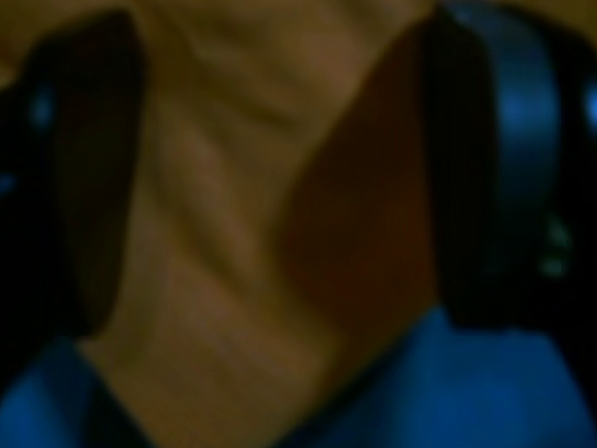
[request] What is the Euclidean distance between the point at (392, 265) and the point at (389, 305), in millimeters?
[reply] 7 mm
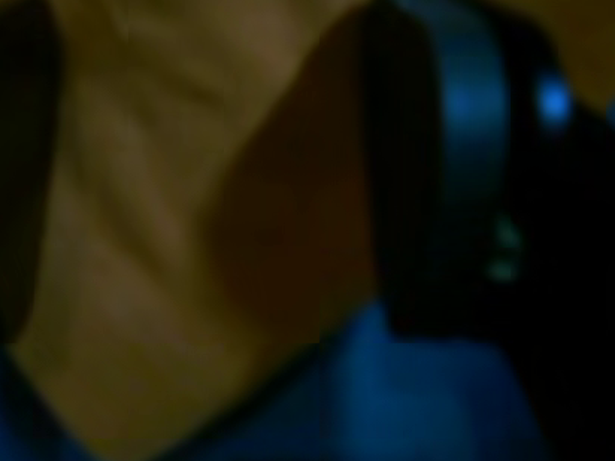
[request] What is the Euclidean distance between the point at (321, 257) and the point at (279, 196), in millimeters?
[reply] 11 mm
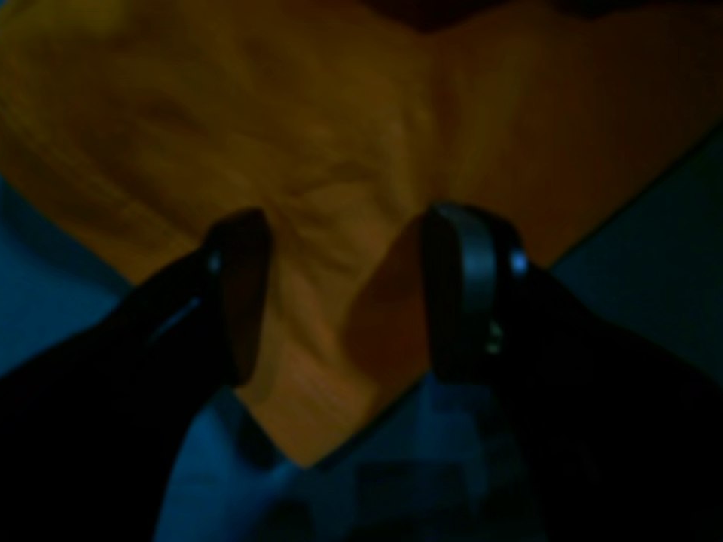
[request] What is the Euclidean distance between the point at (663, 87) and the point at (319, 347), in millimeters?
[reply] 108 mm
